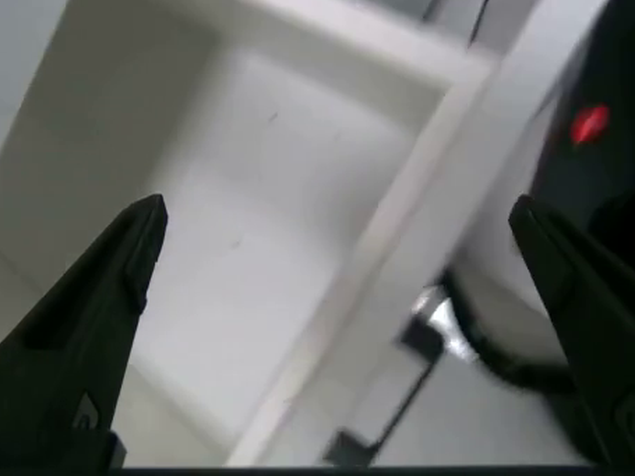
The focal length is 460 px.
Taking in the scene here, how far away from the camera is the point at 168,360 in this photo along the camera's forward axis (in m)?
0.39

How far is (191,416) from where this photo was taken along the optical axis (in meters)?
0.37

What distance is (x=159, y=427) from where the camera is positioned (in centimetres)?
36.2

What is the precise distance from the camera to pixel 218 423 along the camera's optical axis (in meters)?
0.37

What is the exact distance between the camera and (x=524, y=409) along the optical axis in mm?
635

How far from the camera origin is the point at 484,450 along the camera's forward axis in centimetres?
63.9

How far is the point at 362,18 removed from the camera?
213mm

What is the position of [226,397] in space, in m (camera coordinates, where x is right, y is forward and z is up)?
(-0.074, 0.374, -0.131)

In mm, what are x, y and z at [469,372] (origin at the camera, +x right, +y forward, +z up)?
(215, 649, -190)

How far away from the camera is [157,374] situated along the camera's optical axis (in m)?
0.39

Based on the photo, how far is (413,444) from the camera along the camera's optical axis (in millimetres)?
663
